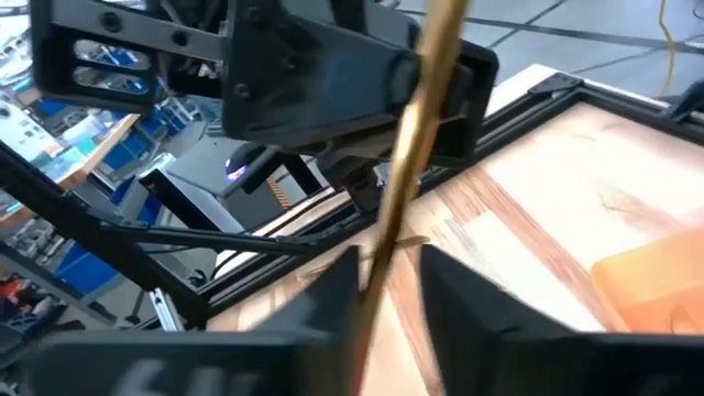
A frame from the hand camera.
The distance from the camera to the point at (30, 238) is 348.5 centimeters.
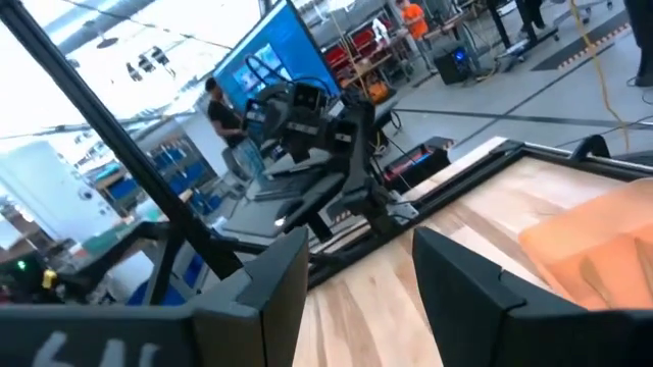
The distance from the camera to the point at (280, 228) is 111.1 centimeters.
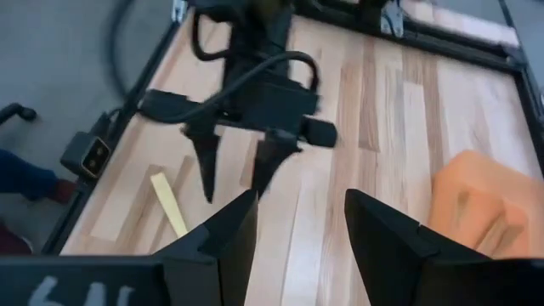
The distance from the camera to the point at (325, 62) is 55.1 centimeters.
